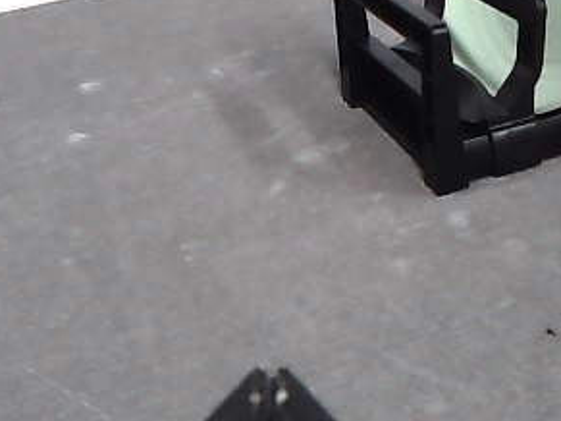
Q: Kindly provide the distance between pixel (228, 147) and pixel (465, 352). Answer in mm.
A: roughly 196mm
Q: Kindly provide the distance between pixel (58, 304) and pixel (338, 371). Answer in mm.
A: roughly 126mm
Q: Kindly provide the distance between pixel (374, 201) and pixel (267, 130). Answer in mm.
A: roughly 98mm
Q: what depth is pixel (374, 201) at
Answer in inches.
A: roughly 15.6in
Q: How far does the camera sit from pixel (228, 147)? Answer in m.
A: roughly 0.458m
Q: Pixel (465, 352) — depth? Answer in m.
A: roughly 0.306m
